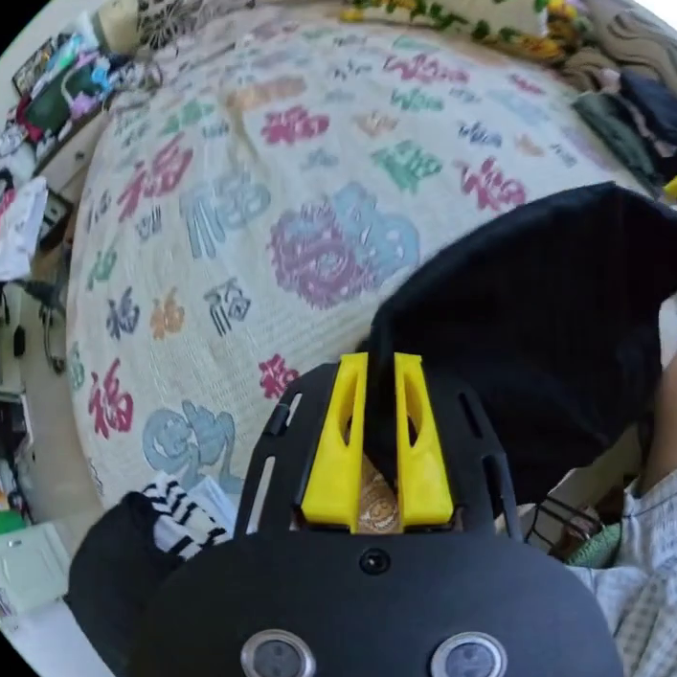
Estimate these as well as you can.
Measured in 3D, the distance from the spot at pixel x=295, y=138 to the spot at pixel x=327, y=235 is 27 cm.
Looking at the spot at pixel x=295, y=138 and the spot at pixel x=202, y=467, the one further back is the spot at pixel x=295, y=138.
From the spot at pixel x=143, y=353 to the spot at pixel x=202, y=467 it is 22 cm.
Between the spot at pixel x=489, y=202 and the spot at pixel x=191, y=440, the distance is 62 cm.
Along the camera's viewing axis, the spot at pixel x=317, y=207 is 42 cm out.
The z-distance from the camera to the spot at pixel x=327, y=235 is 40 cm.
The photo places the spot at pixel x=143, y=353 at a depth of 40 cm.
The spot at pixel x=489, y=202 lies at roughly 38 cm from the camera.
